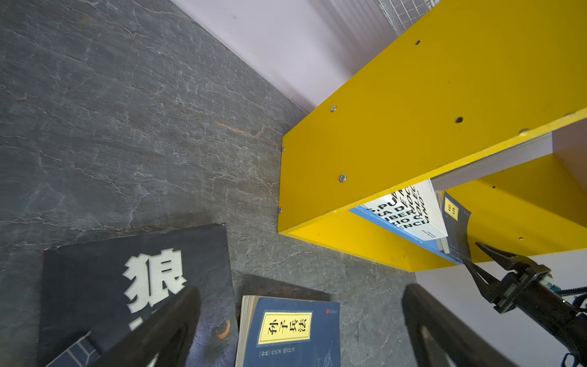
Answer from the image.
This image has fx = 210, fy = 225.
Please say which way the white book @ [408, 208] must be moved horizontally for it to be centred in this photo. left
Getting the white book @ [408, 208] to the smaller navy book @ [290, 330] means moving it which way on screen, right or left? left
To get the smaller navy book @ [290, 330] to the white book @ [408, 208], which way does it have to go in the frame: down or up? up
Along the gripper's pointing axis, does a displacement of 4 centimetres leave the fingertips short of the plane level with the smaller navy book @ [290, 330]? yes
